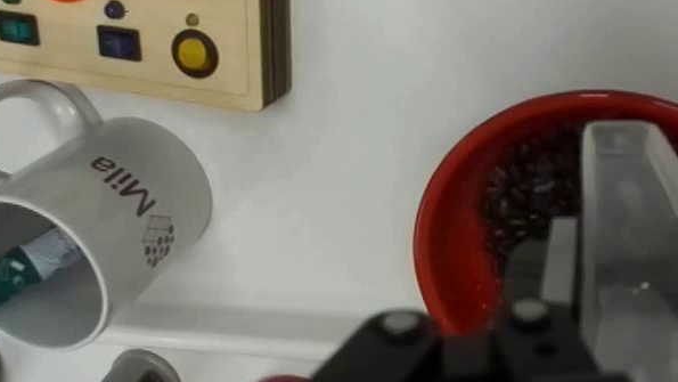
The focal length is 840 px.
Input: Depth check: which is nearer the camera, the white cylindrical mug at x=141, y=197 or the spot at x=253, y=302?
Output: white cylindrical mug at x=141, y=197
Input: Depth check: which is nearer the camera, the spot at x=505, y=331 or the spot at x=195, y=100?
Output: spot at x=505, y=331
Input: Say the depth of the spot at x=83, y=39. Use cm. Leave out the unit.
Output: 43.1
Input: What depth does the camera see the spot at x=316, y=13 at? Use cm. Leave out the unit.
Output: 41.6
